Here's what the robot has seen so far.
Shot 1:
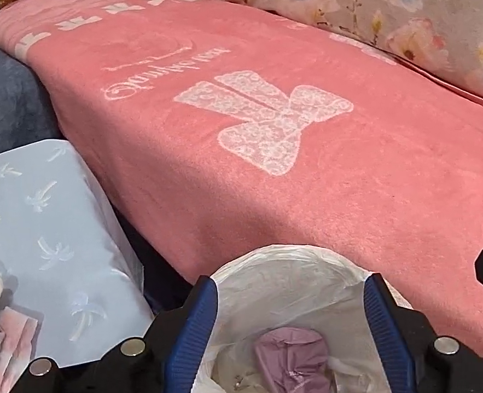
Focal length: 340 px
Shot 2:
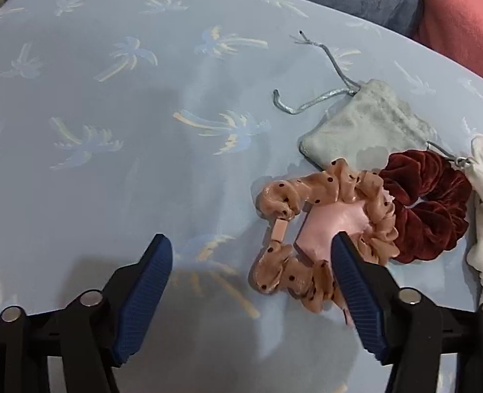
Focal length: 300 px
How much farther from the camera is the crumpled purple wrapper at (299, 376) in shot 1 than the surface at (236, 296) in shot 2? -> 27.5 cm
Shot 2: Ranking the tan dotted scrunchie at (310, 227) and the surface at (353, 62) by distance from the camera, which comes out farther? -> the surface at (353, 62)
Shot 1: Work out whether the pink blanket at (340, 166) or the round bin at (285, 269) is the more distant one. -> the pink blanket
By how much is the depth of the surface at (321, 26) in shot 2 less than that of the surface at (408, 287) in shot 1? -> 7.7 cm
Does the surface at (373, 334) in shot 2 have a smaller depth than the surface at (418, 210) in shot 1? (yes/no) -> yes
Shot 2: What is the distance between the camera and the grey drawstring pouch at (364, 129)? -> roughly 18.6 cm
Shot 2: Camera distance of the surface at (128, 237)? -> roughly 14.0 cm
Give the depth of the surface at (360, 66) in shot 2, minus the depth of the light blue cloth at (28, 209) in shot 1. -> -12.8 cm
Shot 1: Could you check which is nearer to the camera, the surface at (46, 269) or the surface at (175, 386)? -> the surface at (175, 386)
